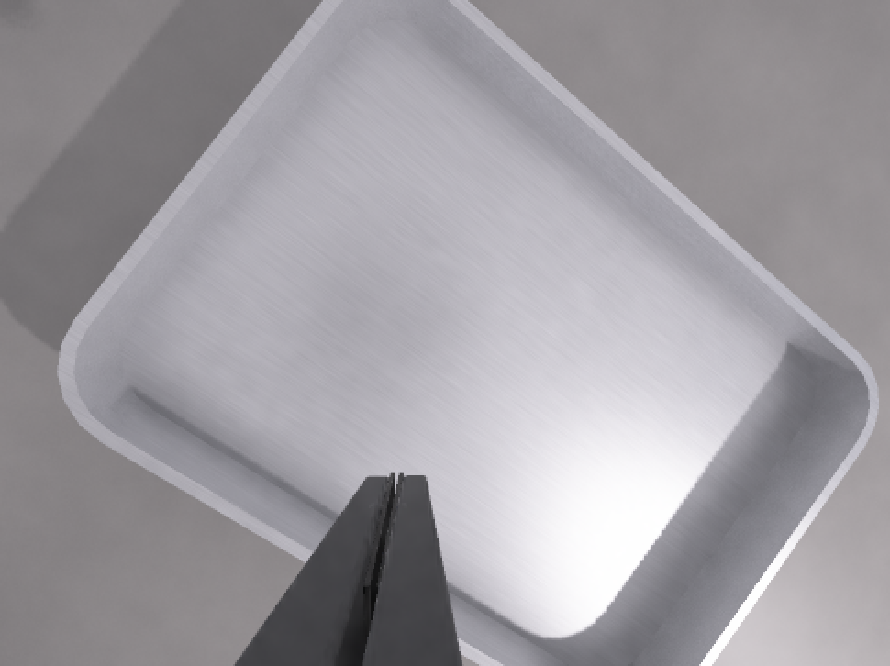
To line the gripper up with point x=826, y=472, it needs to move 18.0 cm right.
Looking down the gripper's axis, the fingertips are behind point x=529, y=107 by 11.1 cm.
With respect to the gripper tips, the lateral displacement of the tray seen at x=474, y=342 is 2.2 cm right.
Centering the claw on point x=529, y=107 means moving it 4.5 cm right and 10.5 cm up.
To bring the tool in line with point x=832, y=54, nudge it right.
